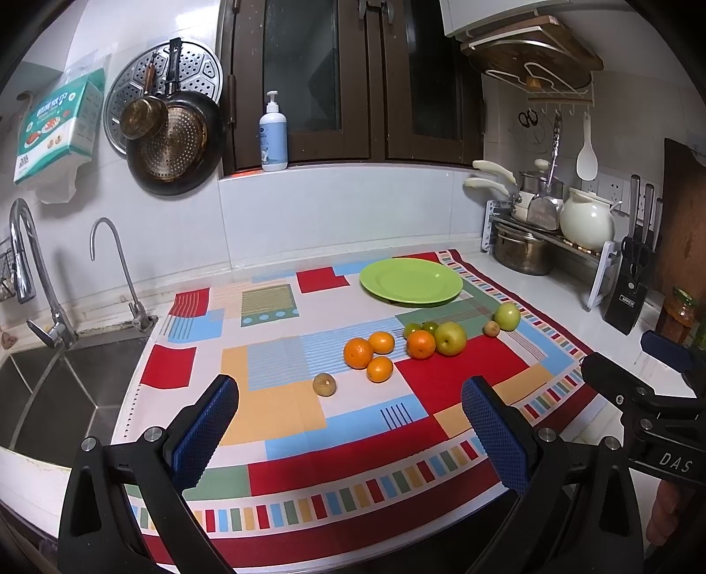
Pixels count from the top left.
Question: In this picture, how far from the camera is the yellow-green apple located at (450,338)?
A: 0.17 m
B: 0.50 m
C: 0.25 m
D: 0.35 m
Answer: D: 0.35 m

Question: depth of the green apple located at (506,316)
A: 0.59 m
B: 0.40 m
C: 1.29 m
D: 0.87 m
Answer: B: 0.40 m

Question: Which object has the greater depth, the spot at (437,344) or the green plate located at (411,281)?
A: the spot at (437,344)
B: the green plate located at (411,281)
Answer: B: the green plate located at (411,281)

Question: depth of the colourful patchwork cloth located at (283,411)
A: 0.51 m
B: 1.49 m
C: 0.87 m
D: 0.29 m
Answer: D: 0.29 m

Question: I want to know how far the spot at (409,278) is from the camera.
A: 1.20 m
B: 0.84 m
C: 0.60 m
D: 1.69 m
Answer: C: 0.60 m

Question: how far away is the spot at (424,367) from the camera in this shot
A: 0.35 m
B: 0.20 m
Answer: A: 0.35 m

